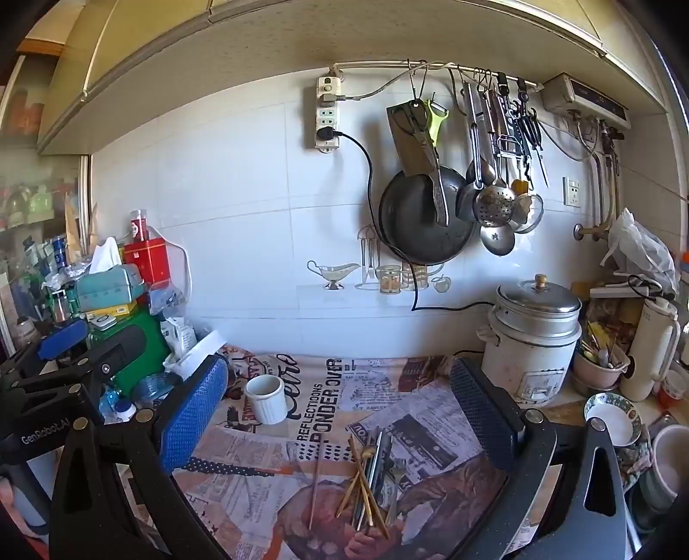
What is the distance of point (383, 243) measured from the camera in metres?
0.643

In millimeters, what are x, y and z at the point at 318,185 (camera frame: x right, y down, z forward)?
(-46, -243, 618)

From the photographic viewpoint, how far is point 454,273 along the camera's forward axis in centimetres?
64.3

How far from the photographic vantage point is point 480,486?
0.324m

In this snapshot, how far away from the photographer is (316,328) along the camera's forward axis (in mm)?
726

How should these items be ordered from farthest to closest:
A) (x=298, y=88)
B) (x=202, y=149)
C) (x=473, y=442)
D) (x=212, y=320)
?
(x=212, y=320), (x=202, y=149), (x=298, y=88), (x=473, y=442)

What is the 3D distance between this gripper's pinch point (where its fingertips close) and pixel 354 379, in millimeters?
626

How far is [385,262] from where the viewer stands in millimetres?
656

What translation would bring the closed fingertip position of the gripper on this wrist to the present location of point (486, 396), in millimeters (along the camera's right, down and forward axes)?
(52, 3, -52)

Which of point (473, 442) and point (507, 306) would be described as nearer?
point (473, 442)

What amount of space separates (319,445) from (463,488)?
0.305m

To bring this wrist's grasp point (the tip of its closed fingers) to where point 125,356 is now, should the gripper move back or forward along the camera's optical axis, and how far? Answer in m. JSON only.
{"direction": "back", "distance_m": 0.027}

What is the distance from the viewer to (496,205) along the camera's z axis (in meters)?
0.503

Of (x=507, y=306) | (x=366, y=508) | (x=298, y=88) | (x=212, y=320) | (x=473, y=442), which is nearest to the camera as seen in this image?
(x=366, y=508)

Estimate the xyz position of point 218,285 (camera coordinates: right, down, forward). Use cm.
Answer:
(-34.4, 0.2, 72.2)

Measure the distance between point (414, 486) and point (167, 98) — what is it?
1.089 meters

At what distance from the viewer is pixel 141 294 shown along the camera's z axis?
62.9cm

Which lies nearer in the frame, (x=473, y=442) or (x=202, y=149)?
(x=473, y=442)

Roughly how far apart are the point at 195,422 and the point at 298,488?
17.25 inches

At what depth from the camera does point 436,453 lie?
1.399 feet

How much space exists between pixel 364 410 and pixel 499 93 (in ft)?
2.797

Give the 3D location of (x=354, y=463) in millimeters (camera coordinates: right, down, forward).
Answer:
(34, 347, 431)

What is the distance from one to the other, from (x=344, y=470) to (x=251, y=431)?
0.233 m

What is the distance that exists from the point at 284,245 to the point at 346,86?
0.447m

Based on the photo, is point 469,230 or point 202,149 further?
point 202,149

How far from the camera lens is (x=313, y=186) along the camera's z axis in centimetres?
62.0

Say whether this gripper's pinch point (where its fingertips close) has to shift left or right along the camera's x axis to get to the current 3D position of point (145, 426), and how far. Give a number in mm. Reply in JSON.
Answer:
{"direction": "left", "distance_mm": 61}
